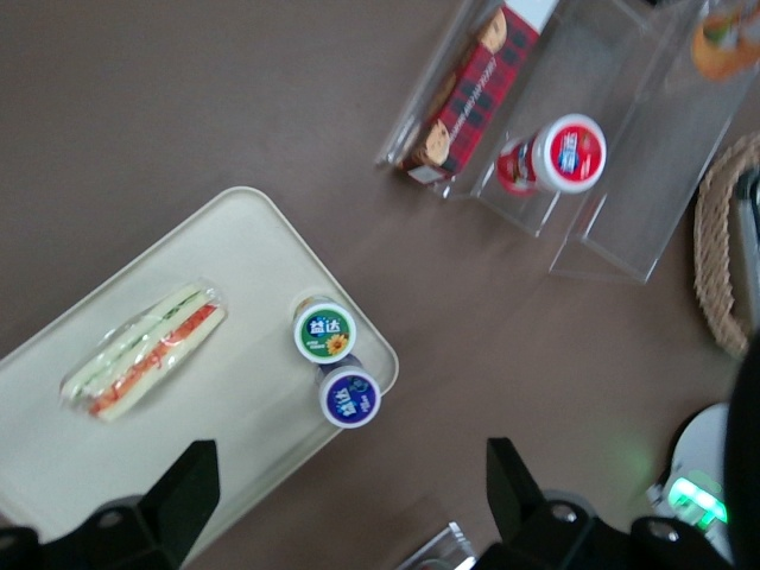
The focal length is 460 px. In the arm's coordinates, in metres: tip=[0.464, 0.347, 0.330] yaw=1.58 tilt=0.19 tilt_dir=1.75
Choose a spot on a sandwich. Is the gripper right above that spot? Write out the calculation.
Sandwich: at (143, 354)
Where the gripper would land: (322, 321)
Error right in the picture ≈ -0.155 m
Error up in the picture ≈ -0.024 m
Picture right, in the arm's axes = (cos(yaw), sin(yaw)) = (cos(1.58), sin(1.58)) = (-0.009, 1.000)
Picture up, in the arm's axes = (-sin(yaw), cos(yaw)) = (-1.000, -0.009)
Move = error right × picture right + error up × picture up = -0.155 × (-0.009, 1.000) + (-0.024) × (-1.000, -0.009) = (0.025, -0.155) m
Goal = tip + move = (0.464, 0.347) + (0.025, -0.155) = (0.489, 0.192) m
Length of the move = √(0.025² + (-0.155)²) = 0.157 m
Lined up (within 0.02 m)? 0.157 ≥ 0.02, so no
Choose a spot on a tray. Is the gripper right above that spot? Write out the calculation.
Tray: at (238, 261)
Where the gripper would land: (322, 321)
Error right in the picture ≈ -0.080 m
Error up in the picture ≈ 0.052 m
Picture right, in the arm's axes = (cos(yaw), sin(yaw)) = (cos(1.58), sin(1.58)) = (-0.009, 1.000)
Picture up, in the arm's axes = (-sin(yaw), cos(yaw)) = (-1.000, -0.009)
Move = error right × picture right + error up × picture up = -0.080 × (-0.009, 1.000) + 0.052 × (-1.000, -0.009) = (-0.051, -0.080) m
Goal = tip + move = (0.464, 0.347) + (-0.051, -0.080) = (0.413, 0.267) m
Length of the move = √((-0.051)² + (-0.080)²) = 0.095 m
Lined up (within 0.02 m)? 0.095 ≥ 0.02, so no
